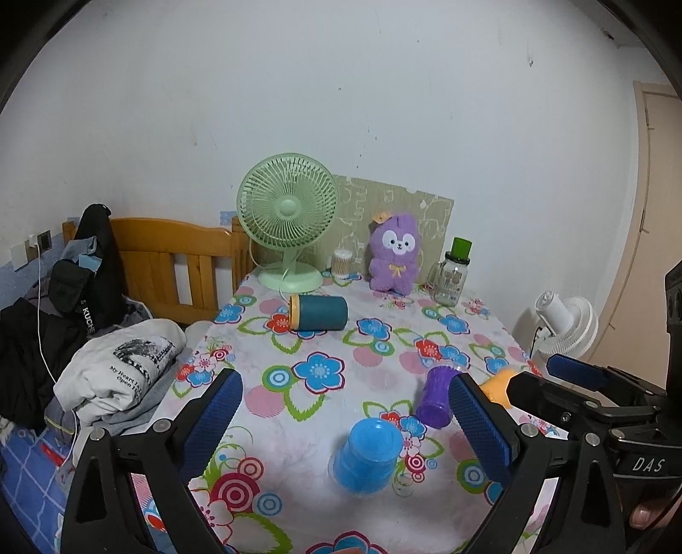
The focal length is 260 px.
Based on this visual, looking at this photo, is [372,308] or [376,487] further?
[372,308]

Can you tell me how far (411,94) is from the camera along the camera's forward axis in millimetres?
555

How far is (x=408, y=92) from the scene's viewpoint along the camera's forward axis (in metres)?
0.552

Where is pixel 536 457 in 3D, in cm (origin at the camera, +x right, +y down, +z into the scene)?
(5.8, 4.8, 5.1)

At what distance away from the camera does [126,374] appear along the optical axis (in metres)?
0.362

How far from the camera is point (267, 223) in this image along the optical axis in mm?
513

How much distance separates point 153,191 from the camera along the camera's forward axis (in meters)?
0.640

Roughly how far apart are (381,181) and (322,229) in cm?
26.1

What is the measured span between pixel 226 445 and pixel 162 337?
0.440 meters

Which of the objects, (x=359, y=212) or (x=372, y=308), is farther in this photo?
(x=359, y=212)

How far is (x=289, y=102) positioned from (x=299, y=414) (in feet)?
2.415

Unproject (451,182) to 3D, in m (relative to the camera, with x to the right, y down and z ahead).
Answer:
(0.321, -0.340, 0.678)

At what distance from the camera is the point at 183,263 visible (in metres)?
0.747

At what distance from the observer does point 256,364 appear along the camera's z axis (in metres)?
0.398

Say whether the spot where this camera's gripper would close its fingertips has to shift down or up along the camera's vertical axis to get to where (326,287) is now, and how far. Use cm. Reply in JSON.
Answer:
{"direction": "up", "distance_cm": 6.1}

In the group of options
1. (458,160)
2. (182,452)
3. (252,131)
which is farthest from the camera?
(458,160)

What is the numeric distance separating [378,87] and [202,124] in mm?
517

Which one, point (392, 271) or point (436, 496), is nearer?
point (436, 496)

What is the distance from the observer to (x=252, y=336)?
1.500 feet

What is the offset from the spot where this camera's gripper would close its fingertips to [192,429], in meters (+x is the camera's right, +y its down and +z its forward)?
(-0.049, 0.008, -0.063)

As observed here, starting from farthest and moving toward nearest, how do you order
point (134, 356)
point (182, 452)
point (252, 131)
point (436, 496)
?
point (252, 131), point (134, 356), point (436, 496), point (182, 452)

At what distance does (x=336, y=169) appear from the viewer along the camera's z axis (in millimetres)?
663

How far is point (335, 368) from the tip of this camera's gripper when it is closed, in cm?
30.1

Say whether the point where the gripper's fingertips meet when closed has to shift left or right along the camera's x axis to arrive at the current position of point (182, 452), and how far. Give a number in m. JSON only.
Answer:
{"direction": "left", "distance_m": 0.049}

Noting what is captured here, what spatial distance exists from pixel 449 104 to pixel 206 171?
74.3 cm

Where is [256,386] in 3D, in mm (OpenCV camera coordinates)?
(-127, 131, 356)

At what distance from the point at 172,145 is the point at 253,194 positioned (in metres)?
0.441
